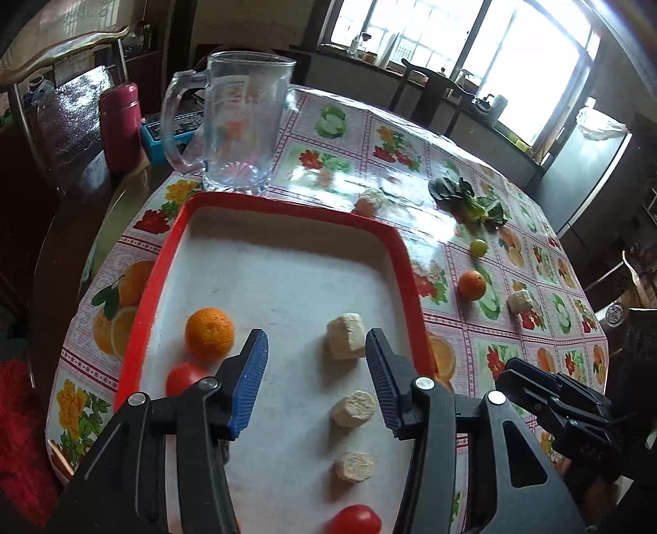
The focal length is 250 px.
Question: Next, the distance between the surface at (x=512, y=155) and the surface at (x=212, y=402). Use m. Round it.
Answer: 1.78m.

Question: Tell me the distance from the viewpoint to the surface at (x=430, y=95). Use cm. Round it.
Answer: 96cm.

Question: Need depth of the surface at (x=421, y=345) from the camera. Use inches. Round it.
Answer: 6in.

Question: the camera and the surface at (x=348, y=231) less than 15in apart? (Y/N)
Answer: Y.

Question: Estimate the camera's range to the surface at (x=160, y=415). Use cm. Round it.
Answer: 6cm.

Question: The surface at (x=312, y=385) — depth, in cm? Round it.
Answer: 15cm.

